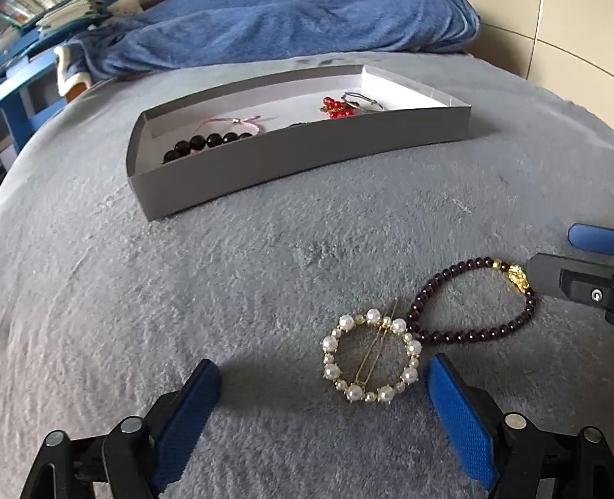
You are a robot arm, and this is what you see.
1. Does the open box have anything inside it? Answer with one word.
Yes
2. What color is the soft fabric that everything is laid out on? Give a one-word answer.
Grey
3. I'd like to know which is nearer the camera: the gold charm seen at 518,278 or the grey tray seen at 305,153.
The gold charm
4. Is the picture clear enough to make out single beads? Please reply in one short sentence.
Yes, the nearby beads are clear enough to make out one by one.
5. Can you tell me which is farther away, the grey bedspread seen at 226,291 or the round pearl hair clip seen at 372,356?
The grey bedspread
